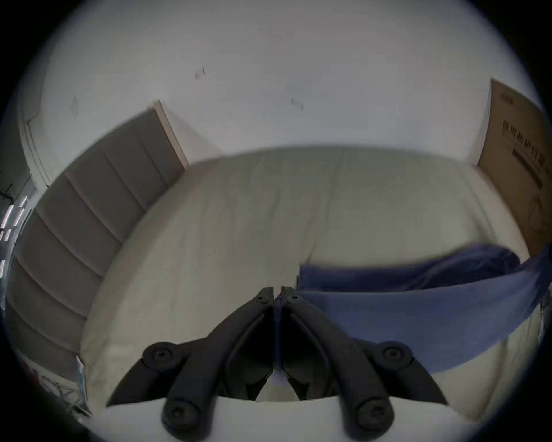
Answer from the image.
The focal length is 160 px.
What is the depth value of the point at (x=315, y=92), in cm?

43 cm

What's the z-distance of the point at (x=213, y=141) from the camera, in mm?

643 mm

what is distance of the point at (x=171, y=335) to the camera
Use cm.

20 cm

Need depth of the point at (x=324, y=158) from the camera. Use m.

0.48 m

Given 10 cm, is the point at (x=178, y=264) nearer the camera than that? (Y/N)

N

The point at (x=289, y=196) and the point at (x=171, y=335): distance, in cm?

38 cm

